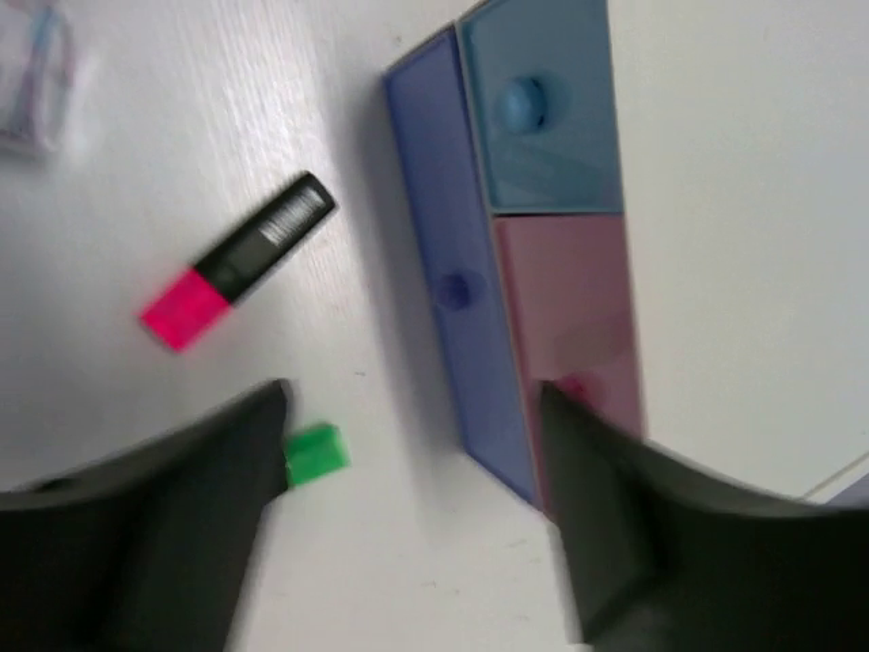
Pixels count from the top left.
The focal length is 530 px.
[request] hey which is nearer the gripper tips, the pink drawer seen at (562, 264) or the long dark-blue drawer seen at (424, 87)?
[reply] the pink drawer
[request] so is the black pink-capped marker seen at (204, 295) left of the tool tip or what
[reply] yes
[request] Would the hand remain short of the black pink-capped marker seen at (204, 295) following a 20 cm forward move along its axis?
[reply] no
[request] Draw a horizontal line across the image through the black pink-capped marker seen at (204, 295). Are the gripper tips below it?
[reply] yes
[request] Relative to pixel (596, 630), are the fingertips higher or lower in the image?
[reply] higher
